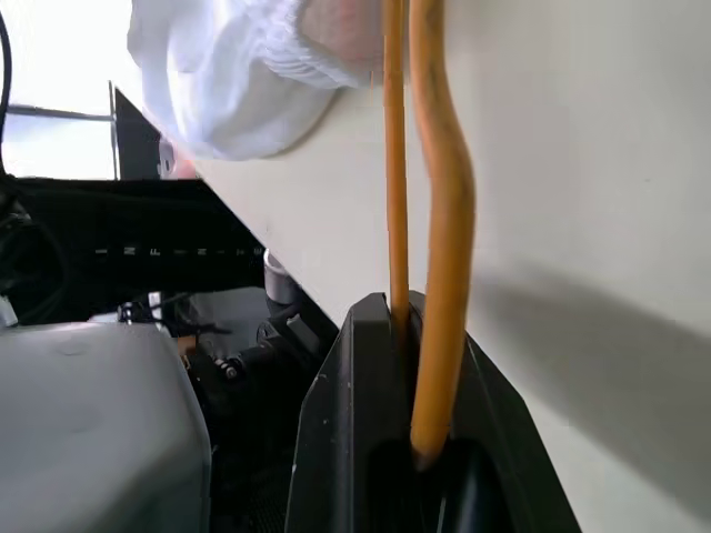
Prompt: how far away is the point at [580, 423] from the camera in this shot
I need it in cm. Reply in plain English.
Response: Depth: 9.3 cm.

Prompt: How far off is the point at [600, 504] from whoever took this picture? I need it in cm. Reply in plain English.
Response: Approximately 9.2 cm.

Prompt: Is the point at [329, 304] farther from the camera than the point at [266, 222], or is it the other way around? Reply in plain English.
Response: The point at [266, 222] is deeper.

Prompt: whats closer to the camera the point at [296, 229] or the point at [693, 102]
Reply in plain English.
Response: I'd say the point at [693, 102].

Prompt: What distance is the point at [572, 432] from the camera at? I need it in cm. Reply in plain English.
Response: It's roughly 9.5 cm from the lens.

